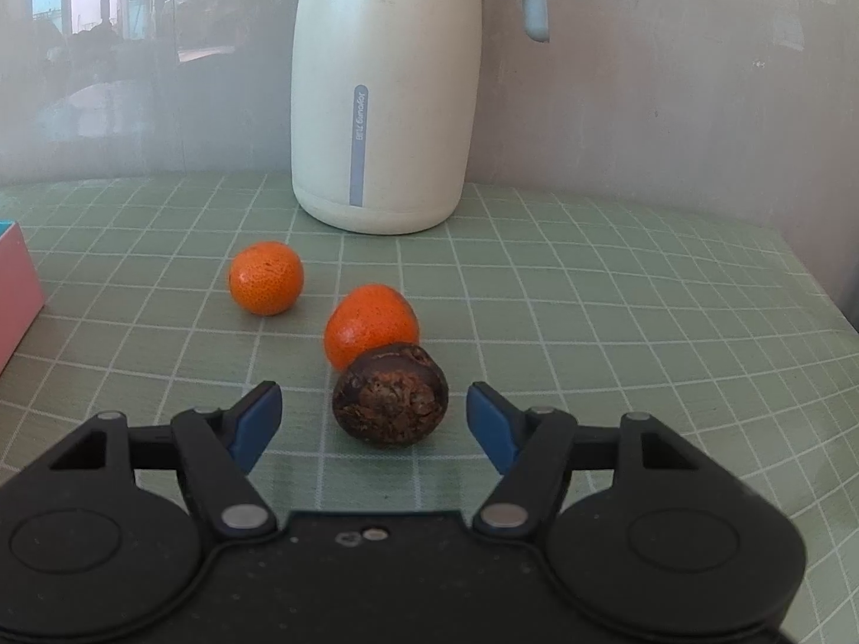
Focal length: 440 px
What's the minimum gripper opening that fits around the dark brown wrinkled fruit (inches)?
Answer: The true width of the dark brown wrinkled fruit is 1.7 inches.
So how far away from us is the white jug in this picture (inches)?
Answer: Measured from the camera, the white jug is 8.8 inches away.
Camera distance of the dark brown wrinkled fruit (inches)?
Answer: The camera sees the dark brown wrinkled fruit at a depth of 5.9 inches.
